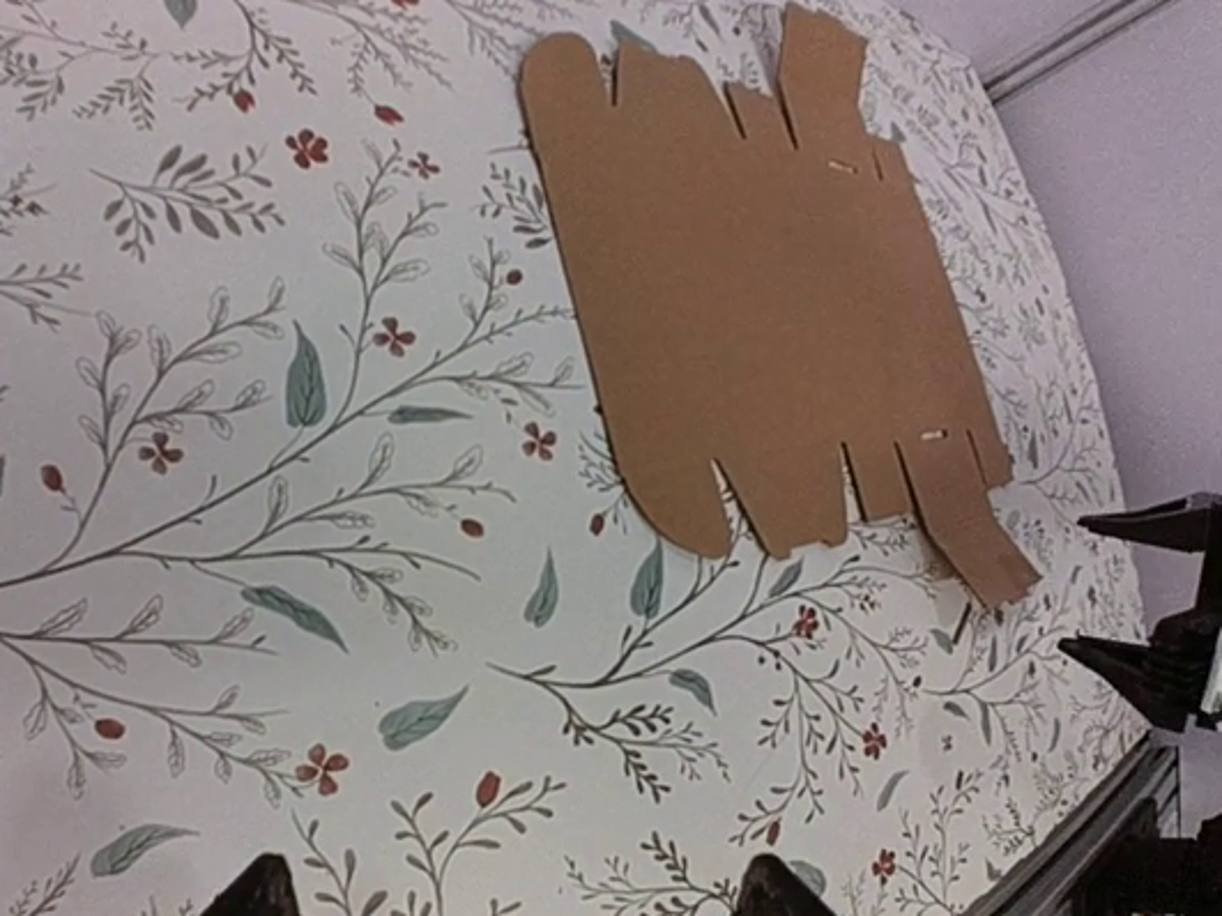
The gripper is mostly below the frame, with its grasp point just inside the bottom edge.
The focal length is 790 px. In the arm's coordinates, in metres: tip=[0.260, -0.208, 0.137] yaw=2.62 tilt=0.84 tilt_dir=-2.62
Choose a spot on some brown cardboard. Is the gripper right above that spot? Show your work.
Brown cardboard: at (776, 337)
Where the gripper would land: (285, 788)
Offset right in the picture ≈ 0.215 m
Offset up in the picture ≈ 0.194 m
Picture right, in the arm's axes = (cos(yaw), sin(yaw)) = (cos(2.62), sin(2.62)) = (-0.867, 0.498)
Picture up, in the arm's axes = (-sin(yaw), cos(yaw)) = (-0.498, -0.867)
Move = offset right × picture right + offset up × picture up = 0.215 × (-0.867, 0.498) + 0.194 × (-0.498, -0.867) = (-0.283, -0.061) m
Target = tip + move = (0.260, -0.208) + (-0.283, -0.061) = (-0.023, -0.269) m
Length of the move = √((-0.283)² + (-0.061)²) = 0.289 m
Lined up (within 0.02 m)? 0.289 ≥ 0.02, so no
